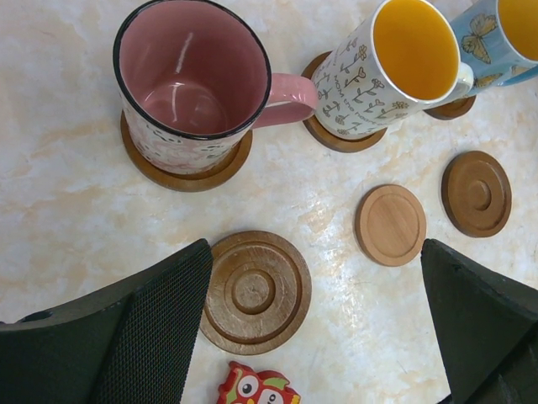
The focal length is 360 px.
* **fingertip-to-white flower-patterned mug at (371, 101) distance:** 17.9 centimeters
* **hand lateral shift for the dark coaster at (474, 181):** 19.8 centimeters to the right
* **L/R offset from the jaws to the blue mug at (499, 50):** 17.2 centimeters to the right
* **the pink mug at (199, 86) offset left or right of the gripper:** 10.1 centimeters to the left
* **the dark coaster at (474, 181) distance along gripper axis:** 23.2 centimeters
